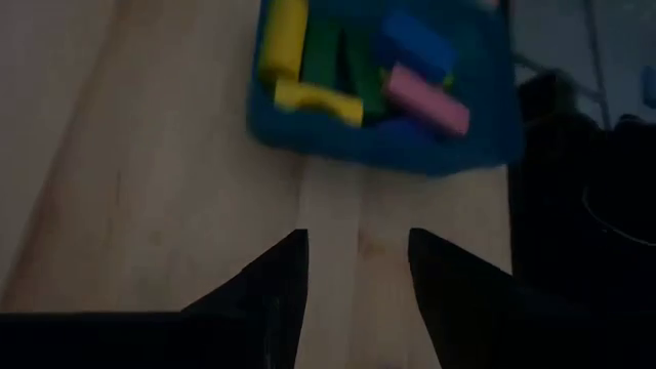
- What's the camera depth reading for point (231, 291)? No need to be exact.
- Somewhere near 65 millimetres.
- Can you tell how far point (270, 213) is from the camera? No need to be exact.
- Depth: 217 millimetres.
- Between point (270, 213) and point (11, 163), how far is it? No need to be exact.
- 138 millimetres or so.
